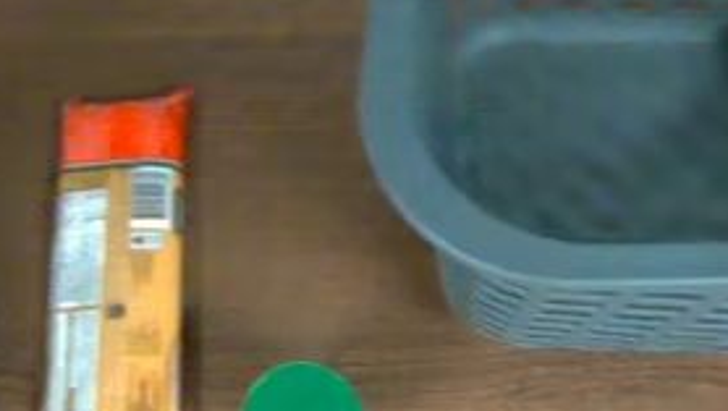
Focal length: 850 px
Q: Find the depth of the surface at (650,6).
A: 578 millimetres.
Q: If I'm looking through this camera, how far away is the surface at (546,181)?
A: 553 millimetres.
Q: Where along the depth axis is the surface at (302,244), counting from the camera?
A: 573 millimetres.
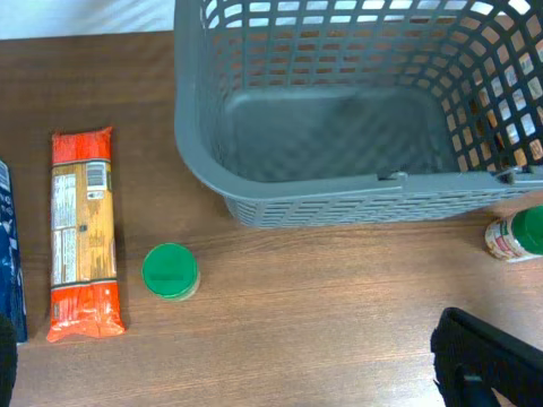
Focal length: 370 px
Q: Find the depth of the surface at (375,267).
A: 554 millimetres.
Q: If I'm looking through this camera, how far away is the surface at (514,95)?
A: 481 millimetres.
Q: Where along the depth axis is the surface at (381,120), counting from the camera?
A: 605 millimetres.
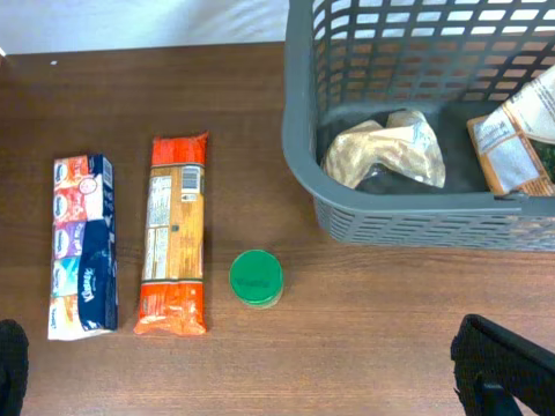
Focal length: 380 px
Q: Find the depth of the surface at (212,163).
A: 608 millimetres.
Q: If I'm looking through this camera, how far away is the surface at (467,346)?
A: 95 millimetres.
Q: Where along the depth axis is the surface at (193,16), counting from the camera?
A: 640 millimetres.
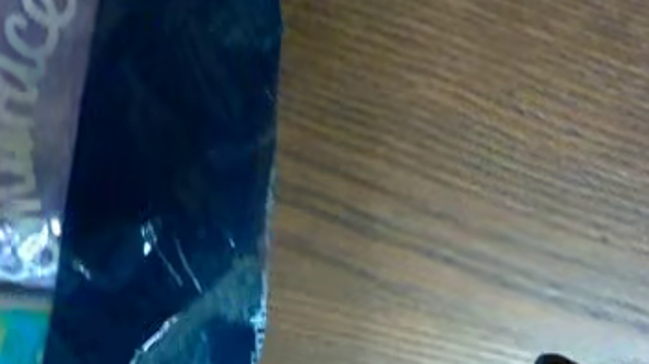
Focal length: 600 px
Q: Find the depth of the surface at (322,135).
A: 142 millimetres.
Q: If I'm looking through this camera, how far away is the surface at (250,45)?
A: 90 millimetres.
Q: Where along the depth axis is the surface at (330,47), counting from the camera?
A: 138 millimetres.
